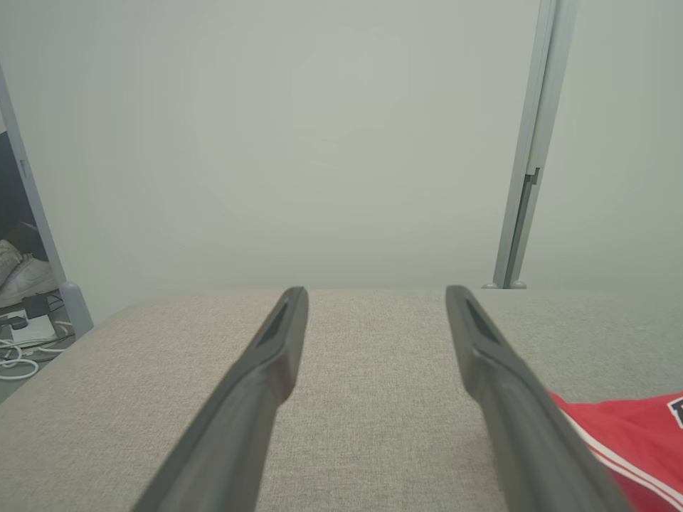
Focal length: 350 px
I'd like the distance from the camera to the surface at column 164, row 89.
1. 27.3 inches 2. 58.5 inches 3. 40.0 inches 4. 18.7 inches
1. 27.3 inches
The surface at column 156, row 239 is less than 19 inches from camera, true?
1. No 2. Yes
1. No
How far from the camera would you say the surface at column 139, row 179 is?
1. 10.2 inches 2. 17.4 inches 3. 29.8 inches
3. 29.8 inches
which one is more distant the surface at column 208, row 180 or the surface at column 235, row 486
1. the surface at column 235, row 486 2. the surface at column 208, row 180
2. the surface at column 208, row 180
The surface at column 462, row 162 and the surface at column 208, row 180: distance?
1. 20.7 inches 2. 9.7 inches
1. 20.7 inches
Checking: how far is the surface at column 223, row 123 from my camera right now?
1. 60.0 inches 2. 27.9 inches
2. 27.9 inches
Estimate depth: the surface at column 462, row 162.
1. 14.8 inches 2. 27.8 inches
2. 27.8 inches
Could you tell me how far apart the surface at column 164, row 89 and the surface at column 139, row 179 really are?
1. 7.3 inches 2. 2.0 inches 3. 3.9 inches 4. 14.0 inches
1. 7.3 inches
